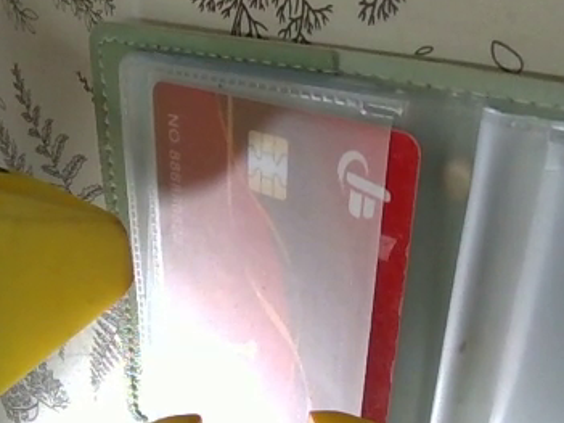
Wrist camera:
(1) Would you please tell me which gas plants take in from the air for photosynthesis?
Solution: Plants take in carbon dioxide for photosynthesis.
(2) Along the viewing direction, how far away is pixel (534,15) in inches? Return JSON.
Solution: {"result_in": 3.3}
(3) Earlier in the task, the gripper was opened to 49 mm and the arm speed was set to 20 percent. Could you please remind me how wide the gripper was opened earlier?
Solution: The gripper was opened to 49 mm.
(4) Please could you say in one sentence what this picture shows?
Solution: It shows a close-up of a red chip card inside a clear sleeve of a green holder, resting on a plant-patterned surface.
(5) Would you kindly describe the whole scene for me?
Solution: A green card holder with stitched edges and clear plastic sleeves lies on a surface with a dark botanical pattern on a pale background. A red card with a chip and a white logo sits in one of the sleeves, with bright glare over its lower part. A yellow object reaches in from the left, and more yellow shows at the bottom edge.
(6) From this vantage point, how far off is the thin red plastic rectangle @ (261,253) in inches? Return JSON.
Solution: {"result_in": 4.5}
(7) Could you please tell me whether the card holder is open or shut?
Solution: The card holder is open.
